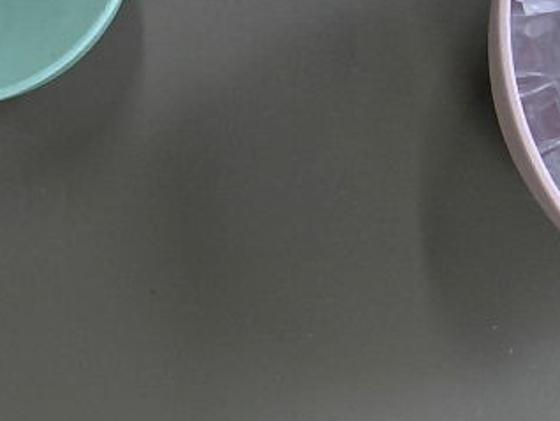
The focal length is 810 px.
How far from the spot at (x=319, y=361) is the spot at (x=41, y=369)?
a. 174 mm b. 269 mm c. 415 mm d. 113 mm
d.
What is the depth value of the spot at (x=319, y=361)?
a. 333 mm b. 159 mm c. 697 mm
a.
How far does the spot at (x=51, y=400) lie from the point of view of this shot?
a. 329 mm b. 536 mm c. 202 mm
a.
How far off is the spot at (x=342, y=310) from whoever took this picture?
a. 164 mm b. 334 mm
b.
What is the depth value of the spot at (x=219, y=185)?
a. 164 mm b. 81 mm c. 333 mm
c.
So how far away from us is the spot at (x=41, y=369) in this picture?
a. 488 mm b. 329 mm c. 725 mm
b.
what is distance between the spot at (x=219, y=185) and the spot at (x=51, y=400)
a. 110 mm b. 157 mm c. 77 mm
a.
